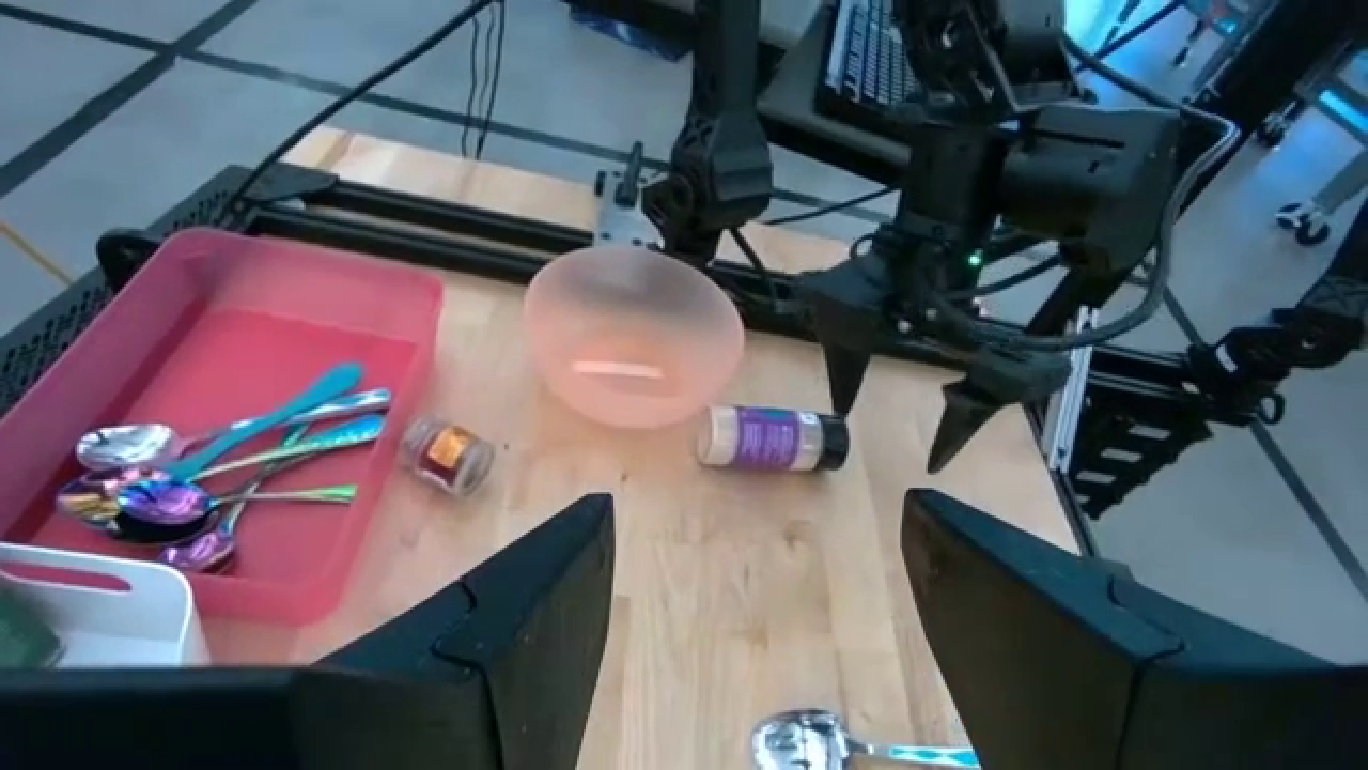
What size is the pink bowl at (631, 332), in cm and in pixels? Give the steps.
Physical size ≈ 17.2 cm
Opposite edges: (551, 261), (706, 406)
Size in pixels = √((706 − 551)² + (406 − 261)²) = 212 px
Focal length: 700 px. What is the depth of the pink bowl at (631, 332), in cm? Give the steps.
Depth = focal length × physical size ÷ size in pixels = 700 × 17.2 ÷ 212 = 56.8 cm
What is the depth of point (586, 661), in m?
0.089
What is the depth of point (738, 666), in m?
0.439
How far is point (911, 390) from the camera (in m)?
0.658
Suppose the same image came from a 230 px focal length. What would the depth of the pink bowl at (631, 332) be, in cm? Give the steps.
Depth = focal length × physical size ÷ size in pixels = 230 × 17.2 ÷ 212 = 18.7 cm
